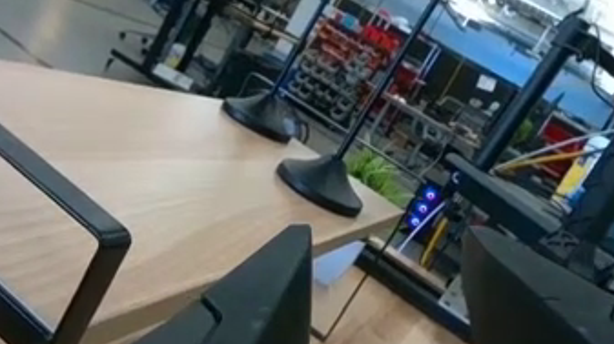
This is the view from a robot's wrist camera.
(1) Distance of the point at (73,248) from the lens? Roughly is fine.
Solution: Approximately 0.20 m.
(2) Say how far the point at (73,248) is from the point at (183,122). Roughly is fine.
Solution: Approximately 0.22 m.
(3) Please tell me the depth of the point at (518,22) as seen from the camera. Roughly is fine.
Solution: Approximately 3.60 m.
